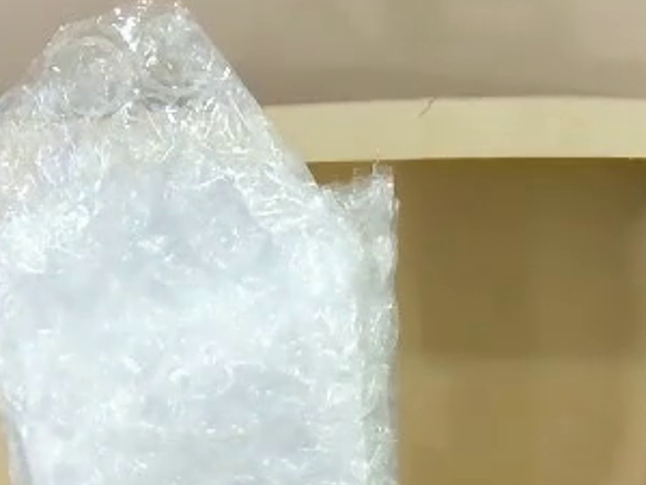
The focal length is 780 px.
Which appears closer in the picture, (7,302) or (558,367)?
(7,302)

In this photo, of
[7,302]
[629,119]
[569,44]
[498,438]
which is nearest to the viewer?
[7,302]

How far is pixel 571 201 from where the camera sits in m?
0.268

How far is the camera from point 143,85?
0.090 meters

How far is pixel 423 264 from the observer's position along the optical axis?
0.280 m

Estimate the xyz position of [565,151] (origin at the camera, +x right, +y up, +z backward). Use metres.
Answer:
(0.057, 0.021, -0.177)

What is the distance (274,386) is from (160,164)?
32 millimetres

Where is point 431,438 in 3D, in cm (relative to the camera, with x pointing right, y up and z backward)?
(4.2, -7.4, -29.0)

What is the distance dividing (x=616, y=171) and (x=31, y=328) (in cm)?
22.3

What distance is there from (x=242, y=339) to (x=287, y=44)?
19.9 cm

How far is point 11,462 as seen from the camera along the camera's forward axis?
101mm

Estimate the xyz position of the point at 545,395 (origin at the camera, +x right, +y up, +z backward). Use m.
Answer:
(0.084, -0.055, -0.280)

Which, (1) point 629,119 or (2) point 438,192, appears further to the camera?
(2) point 438,192

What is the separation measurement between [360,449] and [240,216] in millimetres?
37

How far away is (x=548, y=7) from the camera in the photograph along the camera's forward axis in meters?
0.260

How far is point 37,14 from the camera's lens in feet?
0.962

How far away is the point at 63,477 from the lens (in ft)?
0.327

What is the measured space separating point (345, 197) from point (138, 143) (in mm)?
28

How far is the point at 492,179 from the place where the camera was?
10.70 inches

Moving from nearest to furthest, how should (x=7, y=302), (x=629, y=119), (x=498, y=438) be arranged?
(x=7, y=302) < (x=629, y=119) < (x=498, y=438)

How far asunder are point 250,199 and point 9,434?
47 mm

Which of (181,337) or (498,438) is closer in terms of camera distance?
(181,337)

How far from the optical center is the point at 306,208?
97 mm
